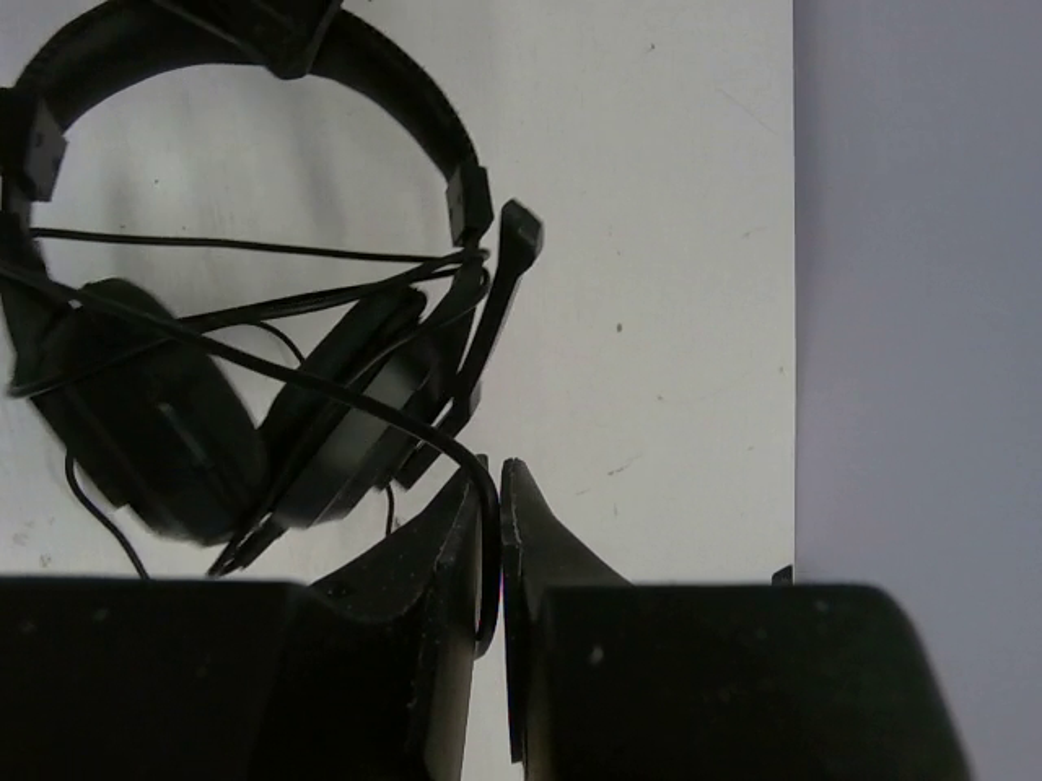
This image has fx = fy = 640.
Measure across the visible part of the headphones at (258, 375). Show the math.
Actual span ≈ 18.7 cm
Edges: (248, 562), (278, 42)
Span in the image = √((278 − 248)² + (562 − 42)²) = 521 px
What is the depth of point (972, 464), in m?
0.503
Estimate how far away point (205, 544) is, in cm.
19.4
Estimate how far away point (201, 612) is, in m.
0.033
